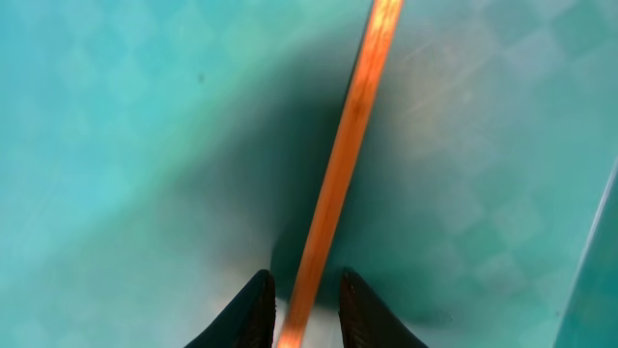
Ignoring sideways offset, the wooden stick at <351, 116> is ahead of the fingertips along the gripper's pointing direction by 0.016 m.
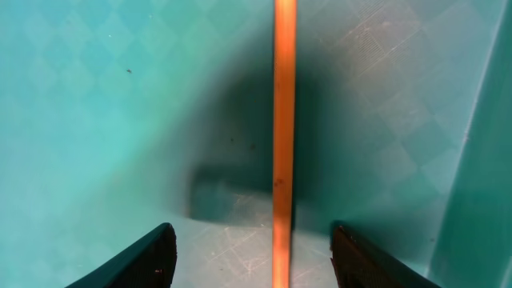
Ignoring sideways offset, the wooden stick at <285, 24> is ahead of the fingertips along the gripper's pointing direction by 0.023 m.
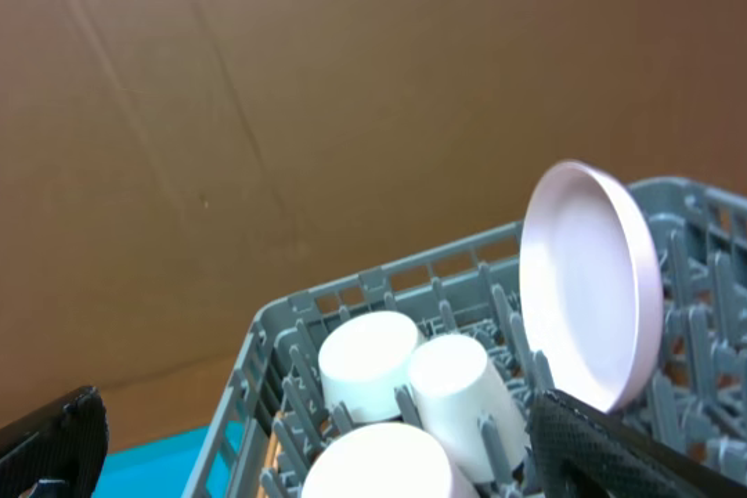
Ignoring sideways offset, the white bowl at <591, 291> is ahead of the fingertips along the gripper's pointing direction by 0.225 m.
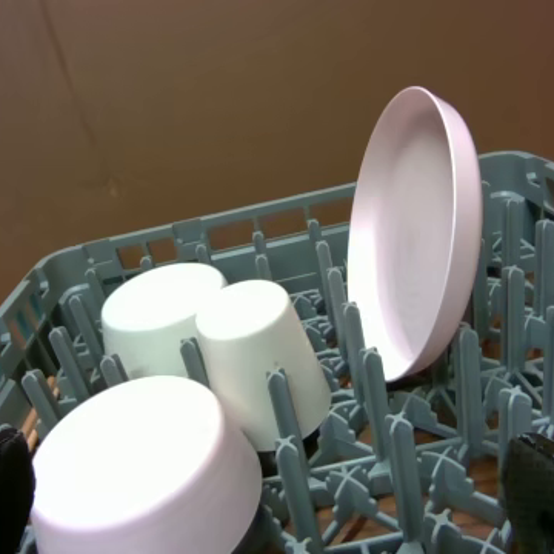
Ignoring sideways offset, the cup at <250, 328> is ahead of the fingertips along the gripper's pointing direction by 0.162 m.
